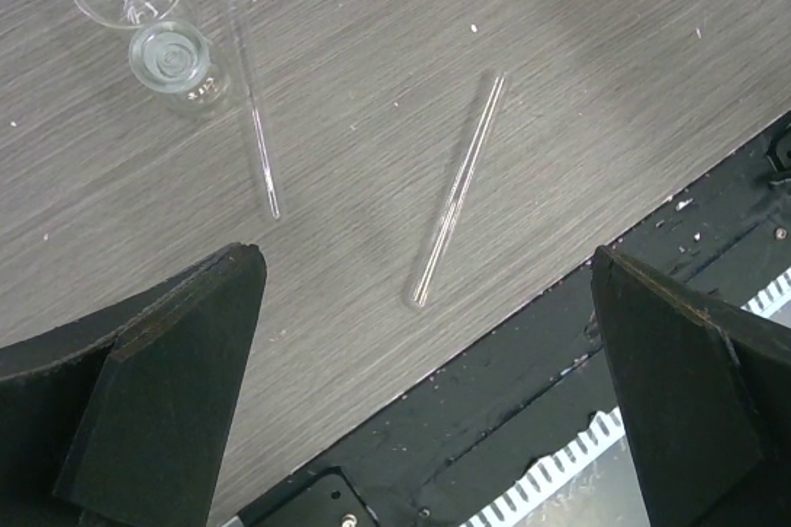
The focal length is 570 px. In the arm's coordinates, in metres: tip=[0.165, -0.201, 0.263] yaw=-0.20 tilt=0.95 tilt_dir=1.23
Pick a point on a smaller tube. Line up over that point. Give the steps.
Smaller tube: pixel (433, 248)
Spot straight below the gripper: (357, 234)
Error right in the picture: about 0.053 m
Error up in the picture: about -0.011 m
Picture right, in the arm's axes = (cos(yaw), sin(yaw)) = (cos(-0.20), sin(-0.20)) = (0.980, -0.199)
Picture up, in the arm's axes = (-sin(yaw), cos(yaw)) = (0.199, 0.980)
Move = error right * picture right + error up * picture up = 0.053 * (0.980, -0.199) + (-0.011) * (0.199, 0.980) = (0.050, -0.021) m
Goal = tip + move = (0.165, -0.201) + (0.050, -0.021) = (0.215, -0.222) m
Distance to move = sqrt(0.050^2 + (-0.021)^2) = 0.054 m
Lined up before the move (within 0.02 m)? 0.054 >= 0.02, so no
